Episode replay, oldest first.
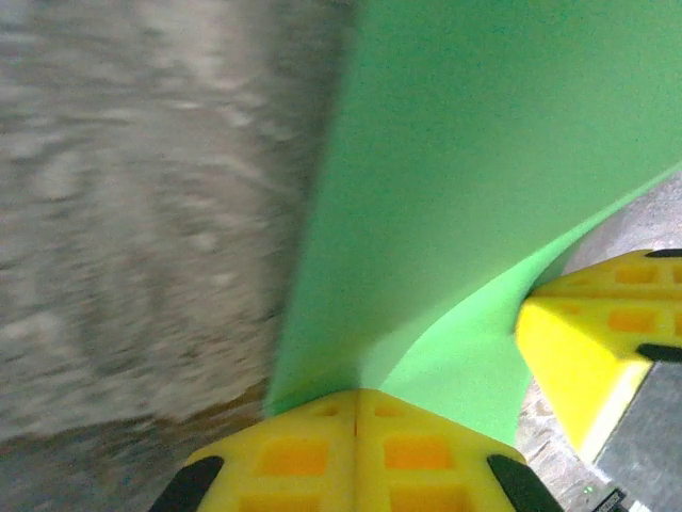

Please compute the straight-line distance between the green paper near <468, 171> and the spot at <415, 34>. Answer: They're about 2.9 centimeters apart.
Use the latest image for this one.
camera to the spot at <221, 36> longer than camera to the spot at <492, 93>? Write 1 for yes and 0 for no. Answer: 0
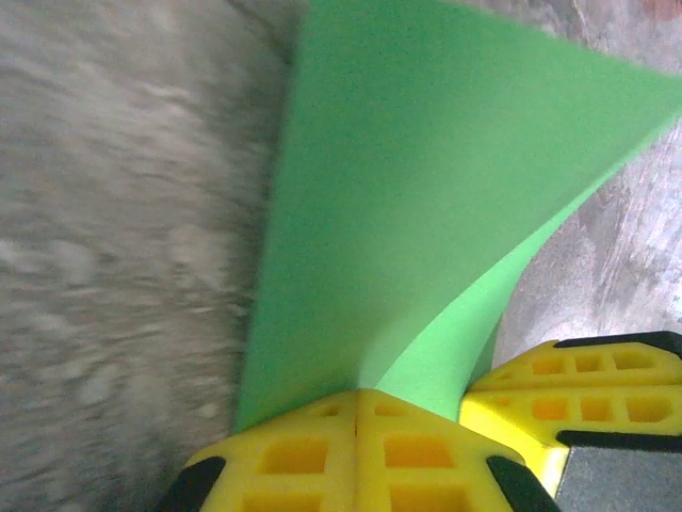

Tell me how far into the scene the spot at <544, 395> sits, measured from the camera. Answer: It's 12.2 centimeters away.
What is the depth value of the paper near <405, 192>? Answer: Estimated at 8.0 centimeters.
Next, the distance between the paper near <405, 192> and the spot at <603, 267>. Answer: Close to 19.1 centimeters.
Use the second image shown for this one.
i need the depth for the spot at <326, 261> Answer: About 7.4 centimeters from the camera.
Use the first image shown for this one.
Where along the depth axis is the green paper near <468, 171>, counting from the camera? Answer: 8.1 centimeters from the camera.
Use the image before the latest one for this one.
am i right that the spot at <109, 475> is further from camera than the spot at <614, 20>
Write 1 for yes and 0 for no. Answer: 0
